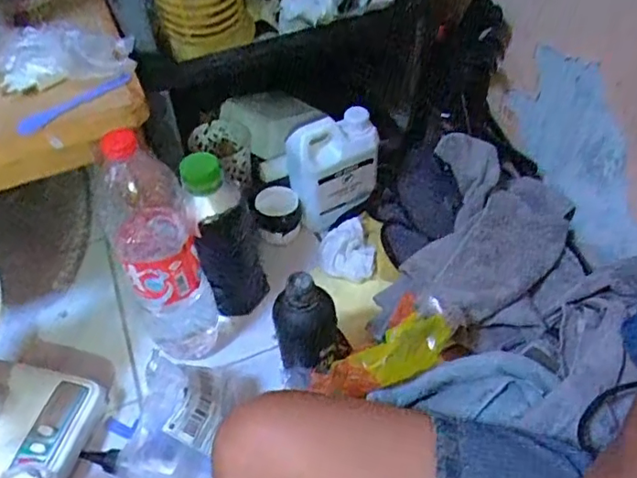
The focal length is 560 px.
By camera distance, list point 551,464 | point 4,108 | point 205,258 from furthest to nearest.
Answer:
point 205,258 → point 4,108 → point 551,464

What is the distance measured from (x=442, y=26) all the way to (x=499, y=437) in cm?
59.1

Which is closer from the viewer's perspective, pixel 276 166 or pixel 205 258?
pixel 205 258

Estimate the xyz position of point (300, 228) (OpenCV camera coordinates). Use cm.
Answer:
(-2.6, -1.5, 82.2)

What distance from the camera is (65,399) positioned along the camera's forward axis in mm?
638

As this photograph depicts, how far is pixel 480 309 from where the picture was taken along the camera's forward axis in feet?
2.246

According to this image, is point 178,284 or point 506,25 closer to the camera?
point 178,284

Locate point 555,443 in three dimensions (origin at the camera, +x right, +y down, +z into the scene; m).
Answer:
(0.205, 0.177, 0.485)

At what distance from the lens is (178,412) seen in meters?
0.547

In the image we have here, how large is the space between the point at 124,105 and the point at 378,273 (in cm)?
39.5

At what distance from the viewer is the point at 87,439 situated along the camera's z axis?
66.4cm

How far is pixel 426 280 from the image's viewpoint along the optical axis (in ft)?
2.289

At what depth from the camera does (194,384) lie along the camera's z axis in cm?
57.1

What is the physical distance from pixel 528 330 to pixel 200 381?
39.8cm

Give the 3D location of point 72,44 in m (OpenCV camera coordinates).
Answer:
(-0.252, -0.200, 0.576)

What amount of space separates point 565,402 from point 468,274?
19.5 cm

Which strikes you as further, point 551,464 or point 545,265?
point 545,265

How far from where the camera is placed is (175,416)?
1.795 feet

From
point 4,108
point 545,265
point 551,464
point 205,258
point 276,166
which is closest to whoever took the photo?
point 551,464

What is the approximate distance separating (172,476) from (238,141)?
1.695ft

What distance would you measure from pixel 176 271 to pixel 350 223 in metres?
0.289

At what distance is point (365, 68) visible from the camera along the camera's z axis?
0.896 meters

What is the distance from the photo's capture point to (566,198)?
2.632 feet
